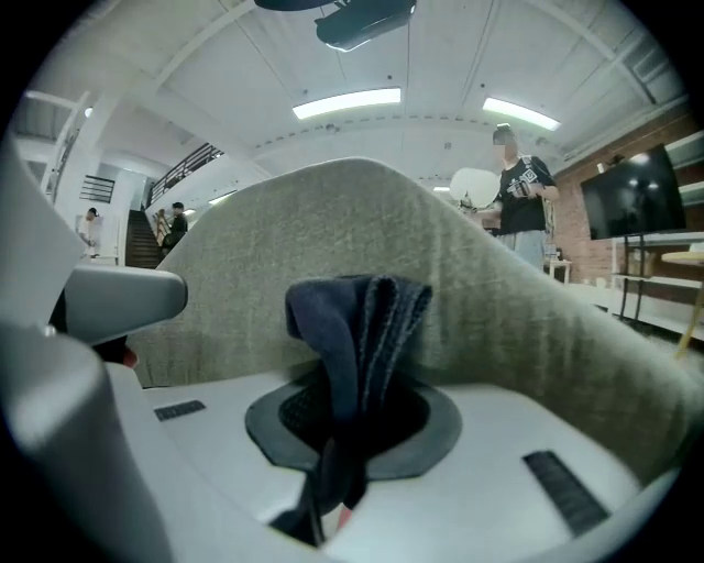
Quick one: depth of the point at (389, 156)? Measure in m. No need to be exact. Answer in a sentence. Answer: The point at (389, 156) sits 3.0 meters from the camera.
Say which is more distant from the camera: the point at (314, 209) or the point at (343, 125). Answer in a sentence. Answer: From the camera's viewpoint, the farther of the point at (314, 209) and the point at (343, 125) is the point at (343, 125).
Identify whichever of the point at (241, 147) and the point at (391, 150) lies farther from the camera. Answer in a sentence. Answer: Checking the point at (241, 147) against the point at (391, 150), the farther from the camera turns out to be the point at (391, 150).
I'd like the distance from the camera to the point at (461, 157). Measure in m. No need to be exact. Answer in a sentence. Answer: The distance between the lens and the point at (461, 157) is 2.7 meters.
